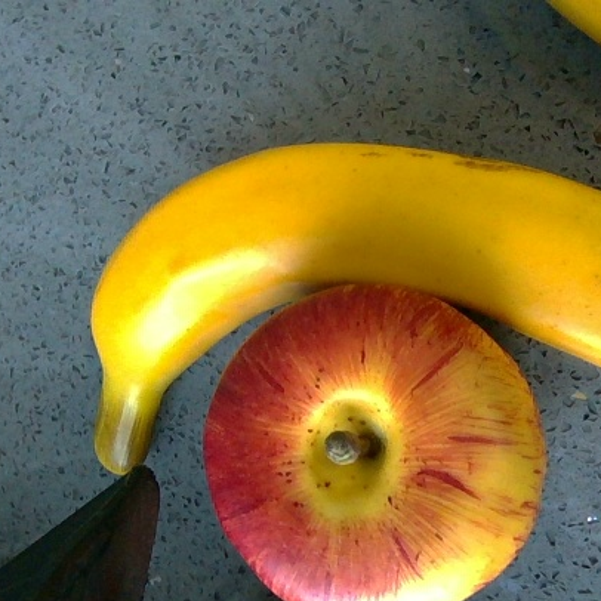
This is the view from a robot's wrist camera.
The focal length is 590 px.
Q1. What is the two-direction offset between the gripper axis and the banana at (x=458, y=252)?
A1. right: 1.7 centimeters / up: 2.7 centimeters

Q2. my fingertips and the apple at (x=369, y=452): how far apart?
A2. ~1.1 centimeters

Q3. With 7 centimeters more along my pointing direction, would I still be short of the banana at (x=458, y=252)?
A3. no

